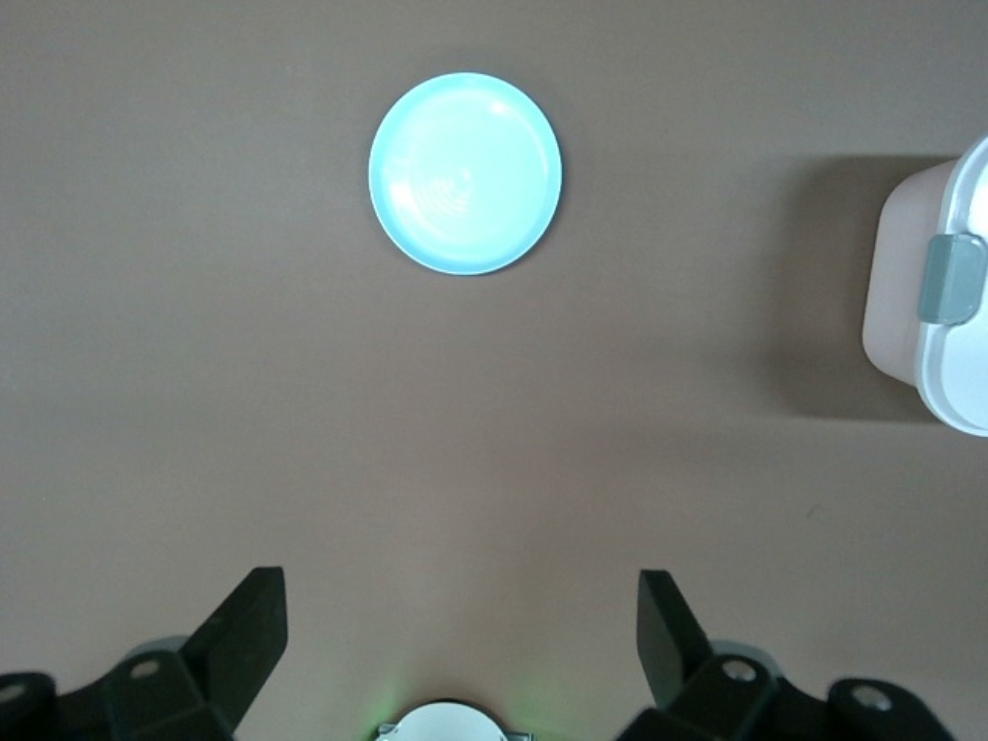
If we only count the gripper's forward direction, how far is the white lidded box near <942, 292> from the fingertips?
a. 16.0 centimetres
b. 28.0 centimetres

b

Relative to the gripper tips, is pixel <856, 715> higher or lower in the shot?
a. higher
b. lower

b

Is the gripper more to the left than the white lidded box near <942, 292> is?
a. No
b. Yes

b

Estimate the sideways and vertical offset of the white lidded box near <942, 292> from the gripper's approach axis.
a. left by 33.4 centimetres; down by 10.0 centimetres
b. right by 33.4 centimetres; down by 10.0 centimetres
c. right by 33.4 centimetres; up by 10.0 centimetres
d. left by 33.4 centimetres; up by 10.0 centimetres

c

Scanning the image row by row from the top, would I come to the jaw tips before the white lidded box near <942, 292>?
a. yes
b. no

b

